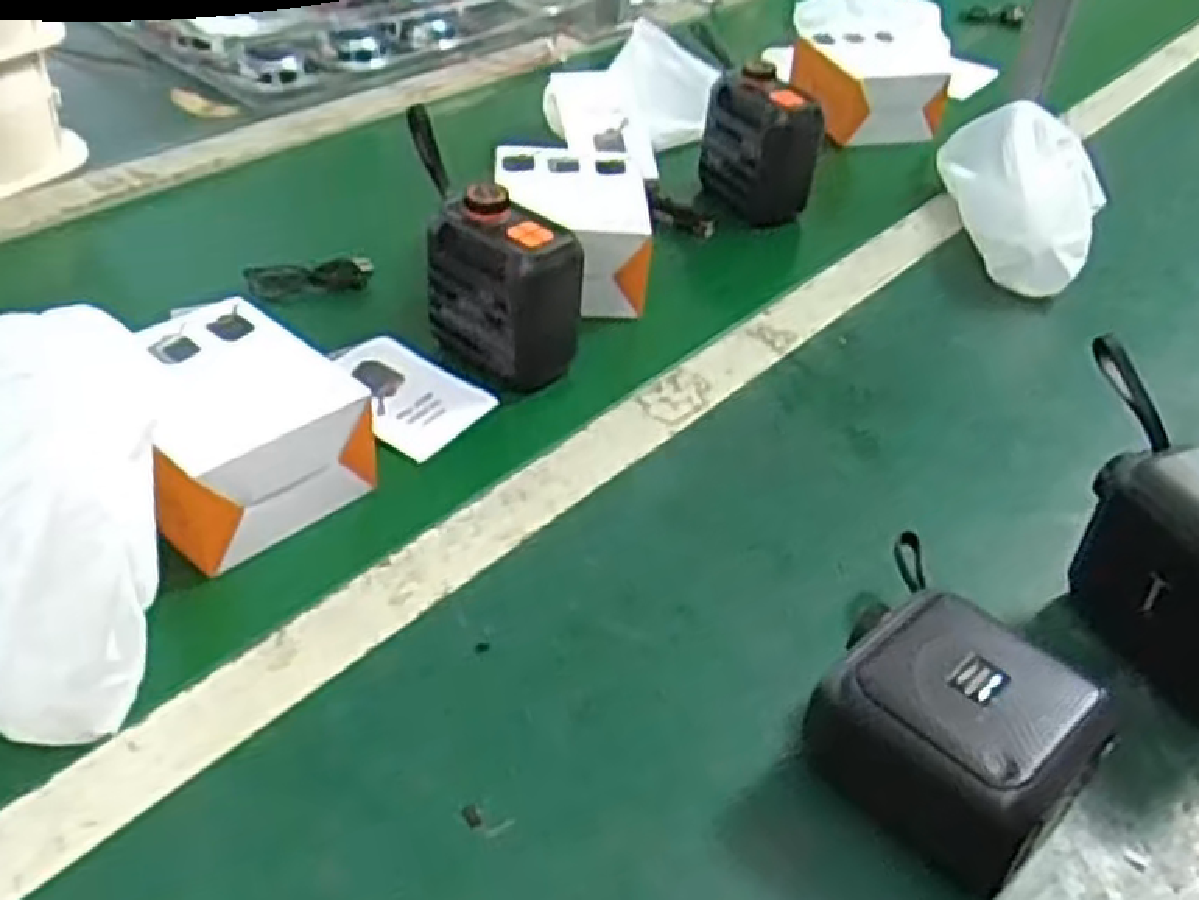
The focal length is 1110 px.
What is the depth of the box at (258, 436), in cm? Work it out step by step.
Endpoints: (230, 297), (230, 570)
Actual size ≈ 13.4 cm
Size in pixels = 570 - 297 = 273 px
Depth = focal length × actual size / size in pixels = 1110 × 13.4 / 273 = 54.5 cm
